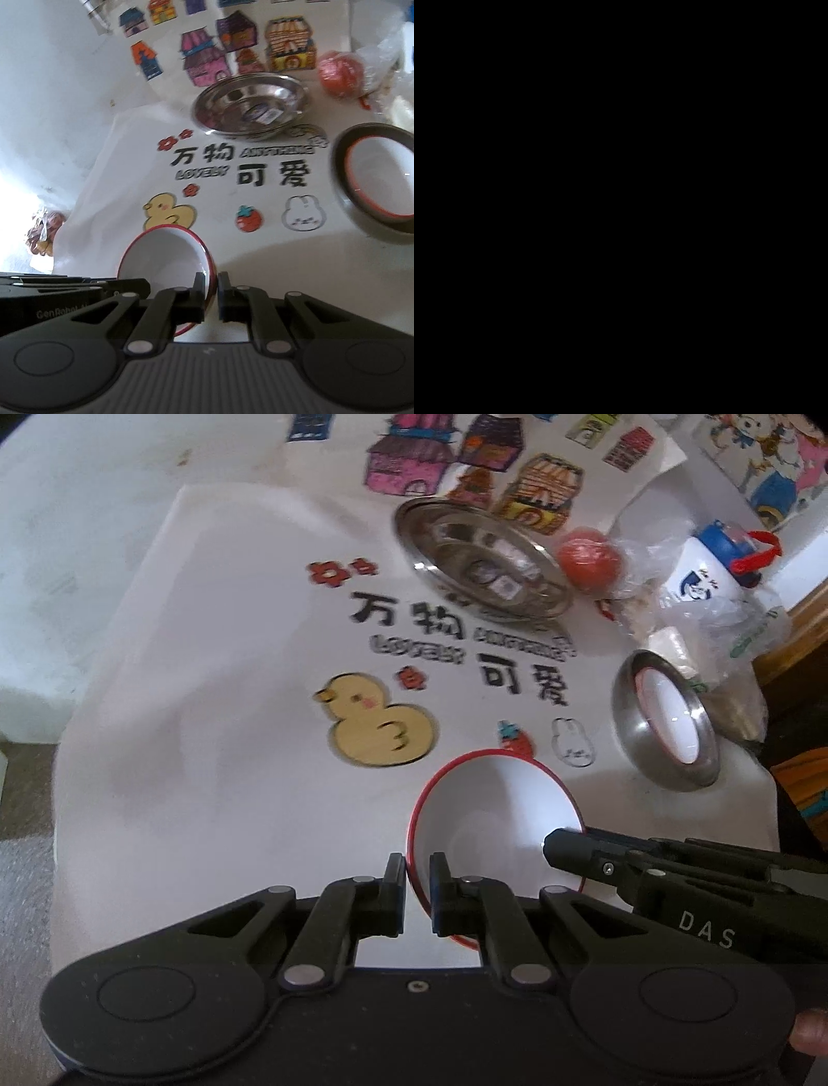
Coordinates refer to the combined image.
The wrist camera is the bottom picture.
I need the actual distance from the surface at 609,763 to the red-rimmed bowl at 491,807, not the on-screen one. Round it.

approximately 15 cm

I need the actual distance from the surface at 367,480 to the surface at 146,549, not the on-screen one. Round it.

approximately 21 cm

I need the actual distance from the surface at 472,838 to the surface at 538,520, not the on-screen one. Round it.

approximately 36 cm

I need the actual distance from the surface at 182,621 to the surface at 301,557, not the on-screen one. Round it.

approximately 10 cm

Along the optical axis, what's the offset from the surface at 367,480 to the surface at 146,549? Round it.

approximately -9 cm

